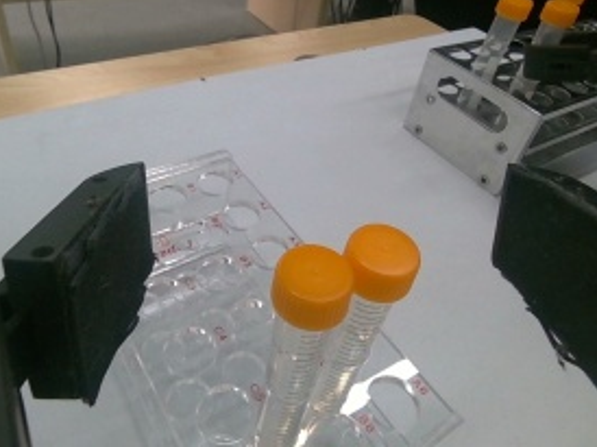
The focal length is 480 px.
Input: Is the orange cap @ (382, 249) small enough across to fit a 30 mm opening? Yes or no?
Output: Yes.
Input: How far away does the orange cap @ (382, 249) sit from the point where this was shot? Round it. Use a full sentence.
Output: The orange cap @ (382, 249) sits 5 in from the camera.
